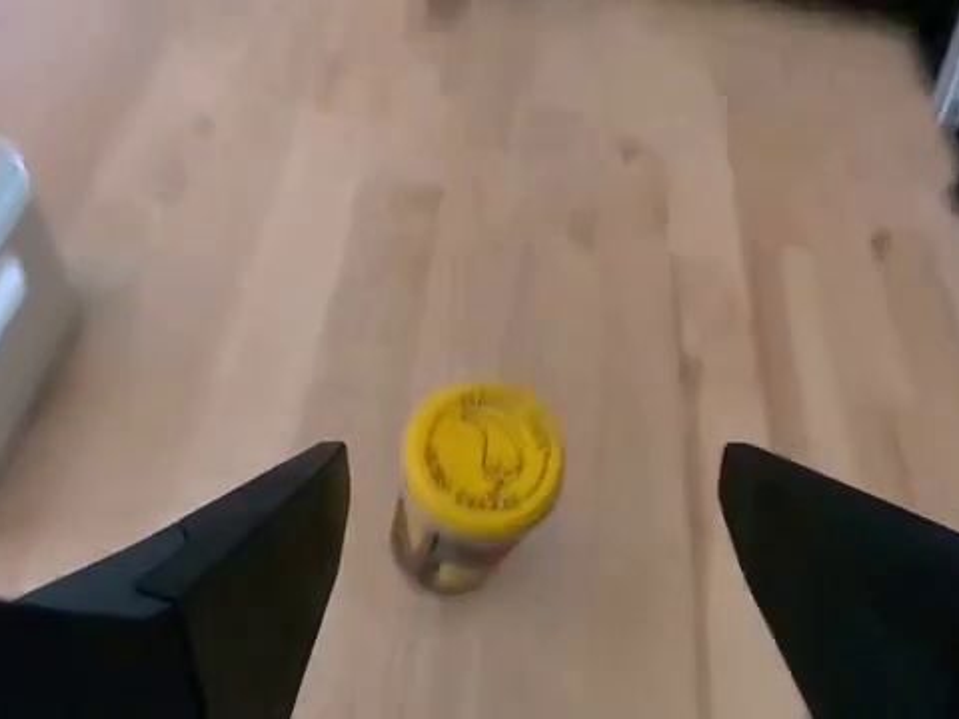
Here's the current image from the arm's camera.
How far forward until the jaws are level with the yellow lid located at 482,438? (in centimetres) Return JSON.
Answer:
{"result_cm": 7.8}
